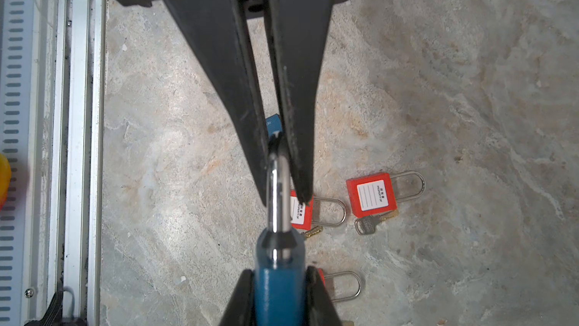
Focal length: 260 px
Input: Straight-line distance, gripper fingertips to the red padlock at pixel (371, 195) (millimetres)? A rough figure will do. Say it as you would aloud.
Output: two hundred twenty-six millimetres
